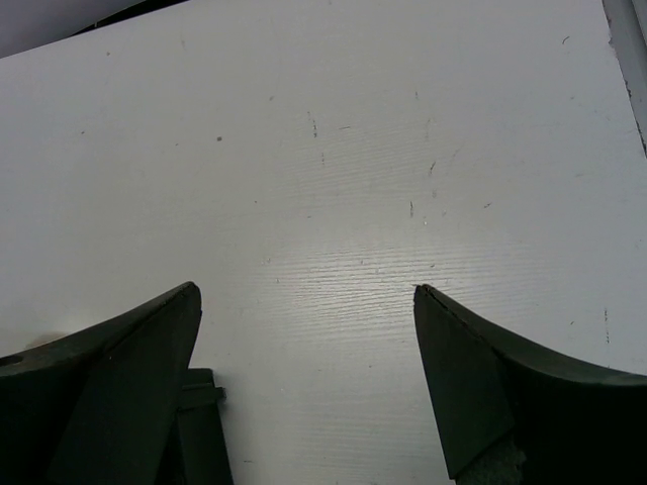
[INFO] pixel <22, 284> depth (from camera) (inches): 18.5
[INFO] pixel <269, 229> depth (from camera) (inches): 15.4
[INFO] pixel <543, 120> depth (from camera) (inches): 13.5
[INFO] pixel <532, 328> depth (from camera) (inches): 12.0
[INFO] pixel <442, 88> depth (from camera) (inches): 14.9
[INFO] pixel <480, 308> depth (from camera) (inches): 12.5
